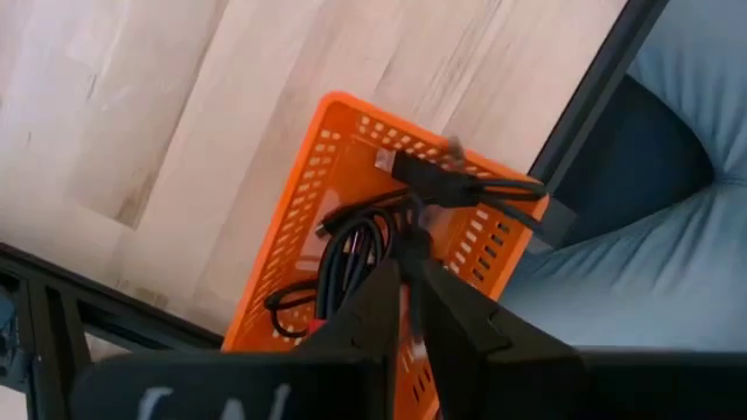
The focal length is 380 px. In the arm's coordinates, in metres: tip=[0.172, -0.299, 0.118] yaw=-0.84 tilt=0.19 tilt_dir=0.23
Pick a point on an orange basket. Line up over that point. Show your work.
Orange basket: at (481, 239)
Going straight down, the gripper lands at: (379, 216)
Error right in the picture ≈ 0.056 m
Error up in the picture ≈ -0.013 m
Picture right, in the arm's axes = (cos(yaw), sin(yaw)) = (cos(-0.84), sin(-0.84)) = (0.667, -0.745)
Picture up, in the arm's axes = (-sin(yaw), cos(yaw)) = (0.745, 0.667)
Move = error right * picture right + error up * picture up = 0.056 * (0.667, -0.745) + (-0.013) * (0.745, 0.667) = (0.028, -0.050) m
Target = tip + move = (0.172, -0.299) + (0.028, -0.050) = (0.200, -0.349) m
Length of the move = sqrt(0.028^2 + (-0.050)^2) = 0.057 m
Already lined up (within 0.02 m)? 0.057 >= 0.02, so no
